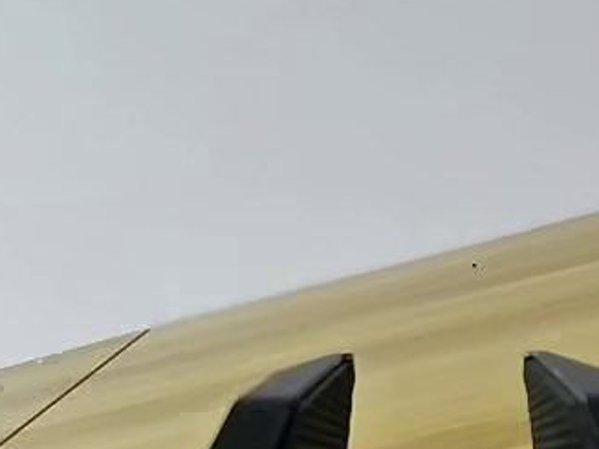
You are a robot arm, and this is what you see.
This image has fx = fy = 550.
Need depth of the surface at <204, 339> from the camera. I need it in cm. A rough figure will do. 61
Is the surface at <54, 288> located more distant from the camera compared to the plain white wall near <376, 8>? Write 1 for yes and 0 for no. 1
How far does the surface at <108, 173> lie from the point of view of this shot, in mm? 674
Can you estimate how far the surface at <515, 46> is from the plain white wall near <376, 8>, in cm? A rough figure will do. 14
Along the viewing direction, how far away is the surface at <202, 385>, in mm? 487
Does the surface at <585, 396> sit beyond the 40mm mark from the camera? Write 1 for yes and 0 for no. 1
